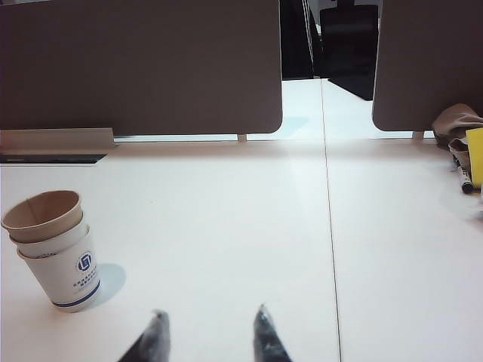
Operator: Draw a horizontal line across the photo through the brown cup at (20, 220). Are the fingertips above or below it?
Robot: below
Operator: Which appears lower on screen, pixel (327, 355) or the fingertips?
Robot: pixel (327, 355)
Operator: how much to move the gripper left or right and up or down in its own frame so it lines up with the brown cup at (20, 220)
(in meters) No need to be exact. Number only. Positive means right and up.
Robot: -0.24, -0.15
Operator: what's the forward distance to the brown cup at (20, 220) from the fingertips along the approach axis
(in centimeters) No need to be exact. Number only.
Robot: 23
